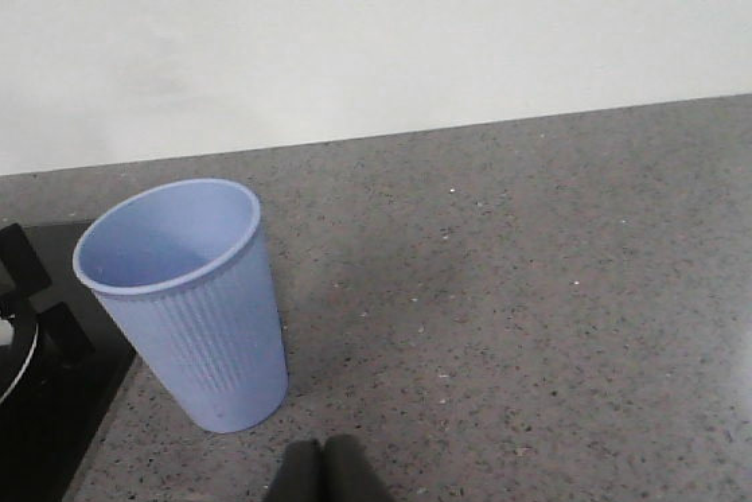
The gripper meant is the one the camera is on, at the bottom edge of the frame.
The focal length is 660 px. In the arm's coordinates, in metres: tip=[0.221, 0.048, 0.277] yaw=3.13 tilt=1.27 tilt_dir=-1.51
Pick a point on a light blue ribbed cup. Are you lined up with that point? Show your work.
Light blue ribbed cup: at (174, 261)
Spot straight below the gripper: below the image
Gap right in the image ≈ -0.091 m
Gap up in the image ≈ 0.200 m
Image right, in the arm's axes = (cos(yaw), sin(yaw)) = (cos(3.13), sin(3.13)) = (-1.000, 0.012)
Image up, in the arm's axes = (-sin(yaw), cos(yaw)) = (-0.012, -1.000)
Move = gap right × image right + gap up × image up = -0.091 × (-1.000, 0.012) + 0.200 × (-0.012, -1.000) = (0.089, -0.201) m
Goal = tip + move = (0.221, 0.048) + (0.089, -0.201) = (0.310, -0.153) m
Distance to move = √(0.089² + (-0.201)²) = 0.220 m
Lined up (within 0.02 m)? 0.220 ≥ 0.02, so no
